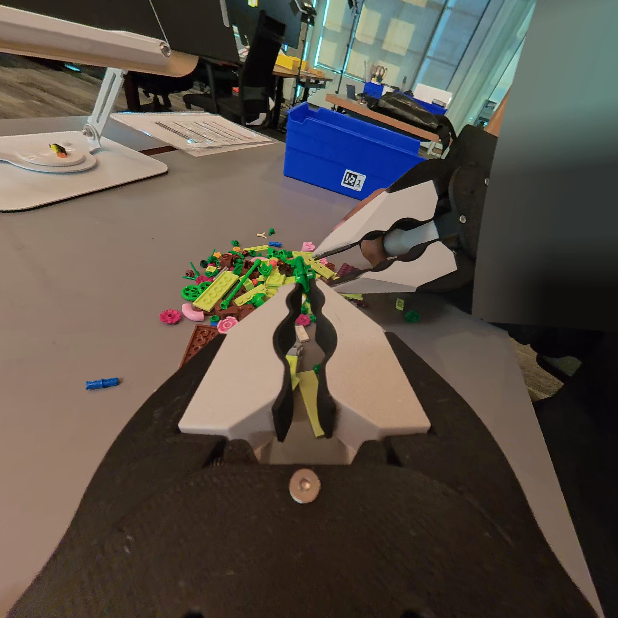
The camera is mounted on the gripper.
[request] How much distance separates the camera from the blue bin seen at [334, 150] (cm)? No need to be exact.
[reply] That's 46 centimeters.
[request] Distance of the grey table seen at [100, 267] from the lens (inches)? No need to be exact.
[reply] About 9 inches.
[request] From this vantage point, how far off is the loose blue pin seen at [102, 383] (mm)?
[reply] Depth: 158 millimeters.
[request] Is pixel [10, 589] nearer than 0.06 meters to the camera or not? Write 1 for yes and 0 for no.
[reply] 0
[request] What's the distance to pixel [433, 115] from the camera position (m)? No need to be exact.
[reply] Roughly 1.44 meters from the viewpoint.
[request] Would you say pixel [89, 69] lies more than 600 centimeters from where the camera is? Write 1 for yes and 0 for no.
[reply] 0
